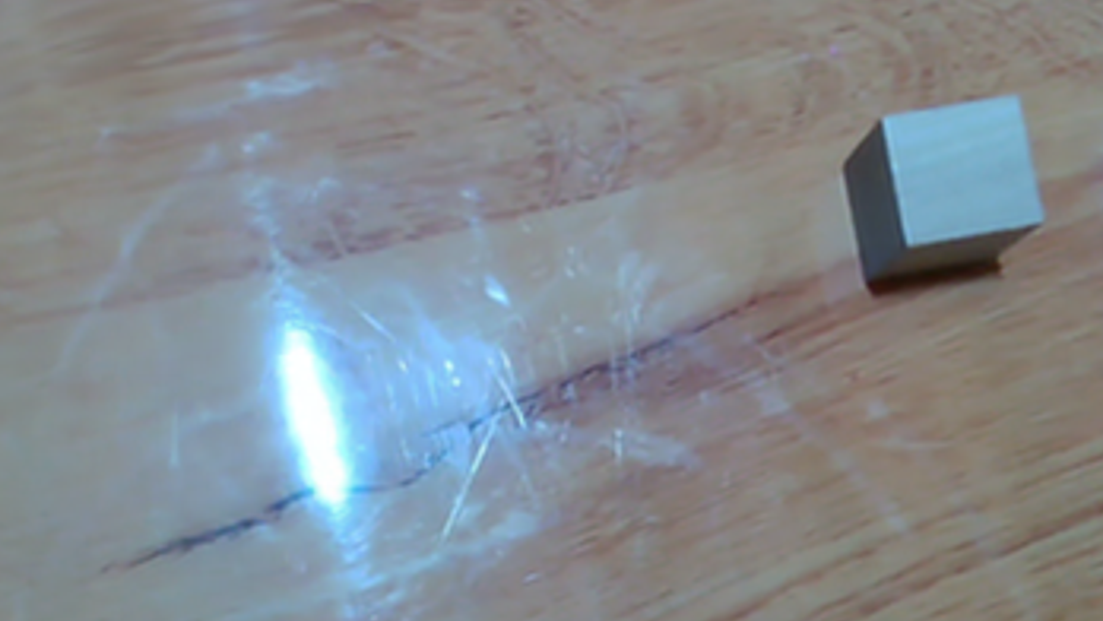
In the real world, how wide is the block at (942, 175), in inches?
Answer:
1.6 inches
